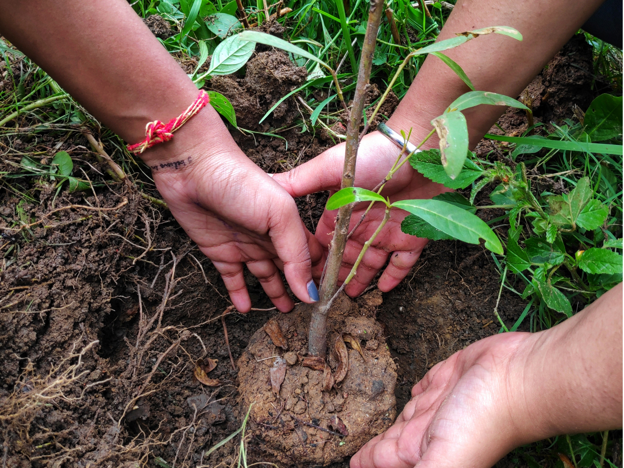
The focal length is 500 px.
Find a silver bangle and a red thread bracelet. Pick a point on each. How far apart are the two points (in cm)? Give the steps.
Silver bangle: at (397, 139), depth ≈ 38.3 cm
Red thread bracelet: at (170, 127), depth ≈ 35.5 cm
Difference in the image plane ≈ 16.6 cm
Depth difference = 38.3 - 35.5 = 2.8 cm
Straight-line distance = √(difference in the image plane² + depth difference²) = √(16.6² + 2.8²) = 16.8 cm
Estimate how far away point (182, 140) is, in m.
0.36
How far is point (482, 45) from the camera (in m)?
0.35
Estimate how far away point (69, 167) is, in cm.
38.4
